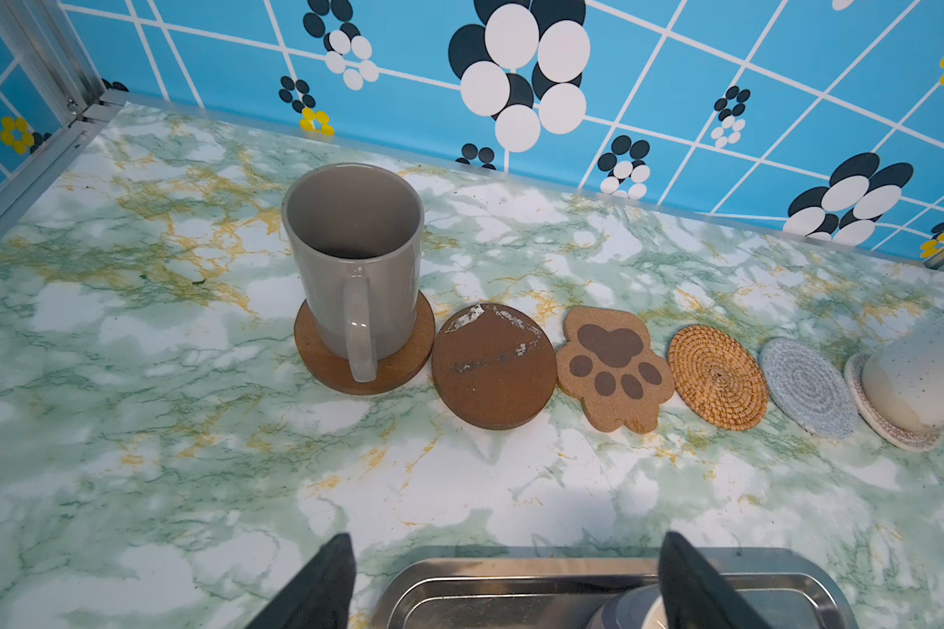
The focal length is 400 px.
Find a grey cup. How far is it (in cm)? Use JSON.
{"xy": [352, 207], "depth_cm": 27.3}
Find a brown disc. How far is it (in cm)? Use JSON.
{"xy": [494, 354], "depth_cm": 34.2}
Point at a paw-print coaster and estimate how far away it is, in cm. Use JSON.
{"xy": [612, 374], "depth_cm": 36.6}
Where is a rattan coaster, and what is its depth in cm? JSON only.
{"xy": [722, 386], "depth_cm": 39.0}
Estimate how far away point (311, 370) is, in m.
0.302
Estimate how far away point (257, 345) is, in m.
0.311
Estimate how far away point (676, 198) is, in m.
0.565
